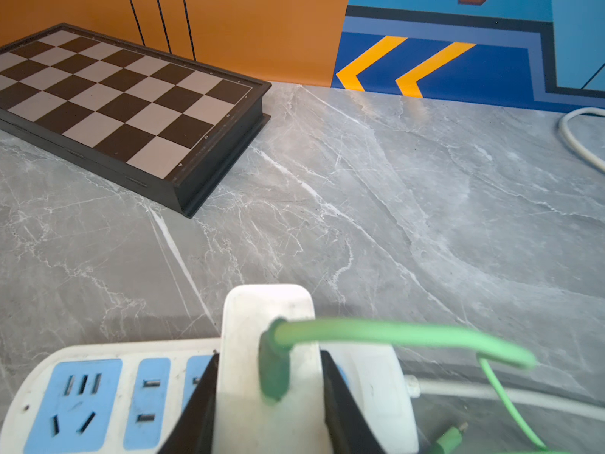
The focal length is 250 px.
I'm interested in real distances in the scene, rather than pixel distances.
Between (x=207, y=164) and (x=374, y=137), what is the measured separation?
7.49 inches

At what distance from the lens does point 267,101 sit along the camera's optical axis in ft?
1.034

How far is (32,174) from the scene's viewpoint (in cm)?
20.8

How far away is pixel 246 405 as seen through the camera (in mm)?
73

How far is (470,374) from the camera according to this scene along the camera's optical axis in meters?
0.173

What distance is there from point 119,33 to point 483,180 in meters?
0.486

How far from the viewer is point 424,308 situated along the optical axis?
0.192 meters

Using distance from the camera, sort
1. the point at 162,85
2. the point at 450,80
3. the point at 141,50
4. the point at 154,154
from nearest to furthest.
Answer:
the point at 154,154 → the point at 162,85 → the point at 141,50 → the point at 450,80

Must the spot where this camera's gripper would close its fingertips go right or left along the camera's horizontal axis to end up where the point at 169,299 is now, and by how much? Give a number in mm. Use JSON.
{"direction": "left", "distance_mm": 82}

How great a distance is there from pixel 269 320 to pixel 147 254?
145 mm

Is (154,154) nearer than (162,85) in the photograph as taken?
Yes

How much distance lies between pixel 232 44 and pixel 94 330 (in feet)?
1.156

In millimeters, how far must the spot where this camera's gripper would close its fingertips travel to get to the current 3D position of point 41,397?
114

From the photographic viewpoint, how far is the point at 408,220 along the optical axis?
0.235m

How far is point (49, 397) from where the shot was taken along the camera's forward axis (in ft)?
0.349

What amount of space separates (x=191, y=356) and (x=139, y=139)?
169 millimetres

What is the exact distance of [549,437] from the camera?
16.1 centimetres

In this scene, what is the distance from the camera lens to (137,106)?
0.219m

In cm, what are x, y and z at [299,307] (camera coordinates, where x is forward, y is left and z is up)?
(9.1, 0.2, -2.6)

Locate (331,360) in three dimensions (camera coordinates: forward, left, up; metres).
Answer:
(0.089, -0.009, -0.042)

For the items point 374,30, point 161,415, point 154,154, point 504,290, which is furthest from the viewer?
point 374,30

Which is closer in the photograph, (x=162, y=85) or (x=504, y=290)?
(x=504, y=290)

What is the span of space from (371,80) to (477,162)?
17.5cm

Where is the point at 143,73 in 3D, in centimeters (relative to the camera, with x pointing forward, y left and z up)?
(25.1, 17.1, 15.4)

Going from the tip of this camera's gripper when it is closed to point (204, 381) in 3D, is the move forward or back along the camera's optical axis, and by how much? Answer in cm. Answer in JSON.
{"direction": "back", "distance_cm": 2.0}

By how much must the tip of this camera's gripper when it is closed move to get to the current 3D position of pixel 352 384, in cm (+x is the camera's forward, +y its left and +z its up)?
(3.0, -3.4, -2.1)

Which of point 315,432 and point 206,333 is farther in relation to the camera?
point 206,333
